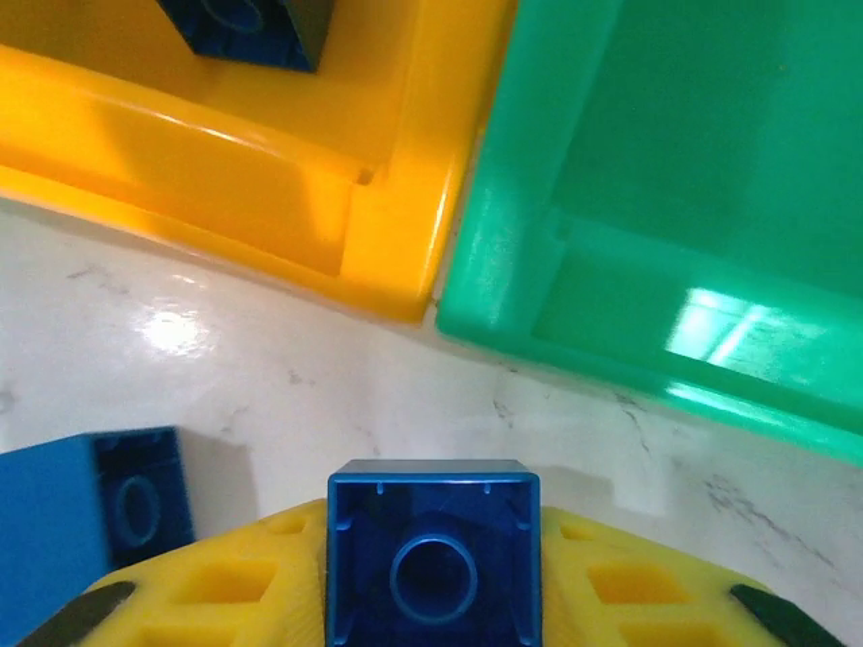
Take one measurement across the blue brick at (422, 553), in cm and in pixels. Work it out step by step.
Physical size ≈ 3.0 cm
Edges: (328, 553), (540, 553)
Apparent size = 540 − 328 = 212 px
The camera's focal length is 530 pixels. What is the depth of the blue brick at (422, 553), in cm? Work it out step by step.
Distance = focal length × physical size / apparent size = 530 × 3.0 / 212 = 7.5 cm
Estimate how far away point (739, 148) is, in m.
0.124
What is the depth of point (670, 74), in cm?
12.7
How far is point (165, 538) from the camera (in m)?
0.109
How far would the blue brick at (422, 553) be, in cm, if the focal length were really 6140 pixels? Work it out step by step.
Distance = focal length × physical size / apparent size = 6140 × 3.0 / 212 = 86.9 cm
